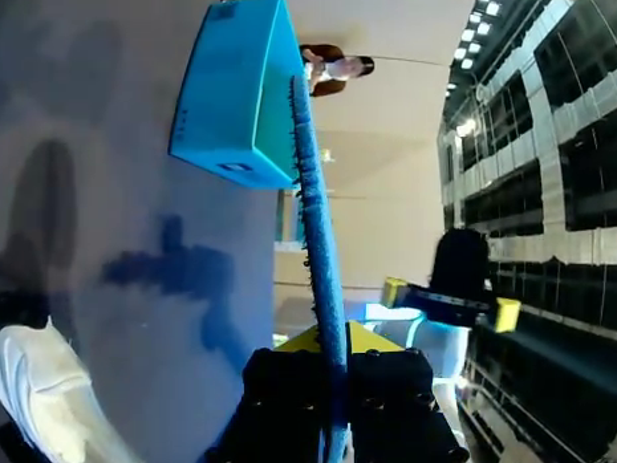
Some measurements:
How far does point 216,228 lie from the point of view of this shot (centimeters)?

Approx. 56.3 cm.

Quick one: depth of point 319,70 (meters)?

Approx. 1.841 m.

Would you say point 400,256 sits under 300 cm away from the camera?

Yes.

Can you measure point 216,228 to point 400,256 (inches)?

Approx. 80.1 in.

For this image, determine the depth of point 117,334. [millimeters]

Approx. 274 mm.

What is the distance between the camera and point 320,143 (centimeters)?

Approx. 271.2 cm.

